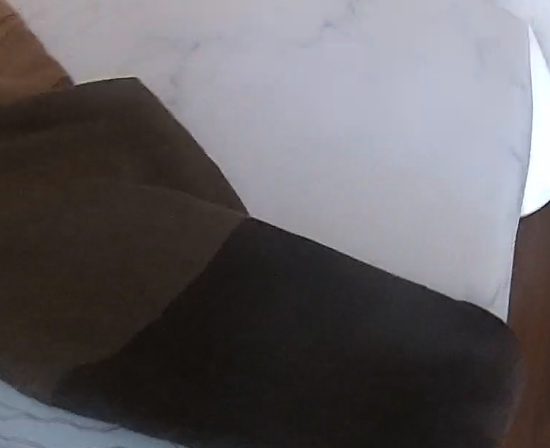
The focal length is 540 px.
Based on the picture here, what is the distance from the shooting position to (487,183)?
0.757ft

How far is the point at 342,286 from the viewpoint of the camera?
19.9 cm

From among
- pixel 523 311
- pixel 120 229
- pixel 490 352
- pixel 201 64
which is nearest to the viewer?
pixel 490 352

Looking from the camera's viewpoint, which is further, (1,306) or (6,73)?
(6,73)

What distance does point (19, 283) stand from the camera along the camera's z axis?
215mm

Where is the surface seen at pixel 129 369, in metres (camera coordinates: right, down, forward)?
(-0.054, 0.050, 0.188)

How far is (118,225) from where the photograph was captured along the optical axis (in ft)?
0.739

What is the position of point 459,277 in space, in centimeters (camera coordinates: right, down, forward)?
(7.1, 2.0, 20.3)

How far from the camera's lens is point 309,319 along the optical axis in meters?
0.193

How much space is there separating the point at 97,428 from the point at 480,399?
5.36 inches

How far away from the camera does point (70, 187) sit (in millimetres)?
243

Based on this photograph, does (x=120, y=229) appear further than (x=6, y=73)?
No

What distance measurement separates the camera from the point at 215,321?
19.6cm

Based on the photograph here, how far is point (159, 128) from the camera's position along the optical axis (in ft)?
0.844

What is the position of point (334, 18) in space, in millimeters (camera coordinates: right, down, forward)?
(32, -124, 313)

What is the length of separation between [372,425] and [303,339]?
39mm

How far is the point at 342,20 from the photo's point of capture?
312 millimetres

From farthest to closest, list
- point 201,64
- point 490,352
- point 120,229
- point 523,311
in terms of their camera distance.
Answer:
point 523,311 > point 201,64 > point 120,229 > point 490,352

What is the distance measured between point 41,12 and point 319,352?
32.9cm

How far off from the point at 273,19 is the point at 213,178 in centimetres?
13.1

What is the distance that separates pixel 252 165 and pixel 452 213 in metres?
0.089

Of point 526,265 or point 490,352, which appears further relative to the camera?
point 526,265

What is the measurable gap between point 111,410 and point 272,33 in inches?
8.75
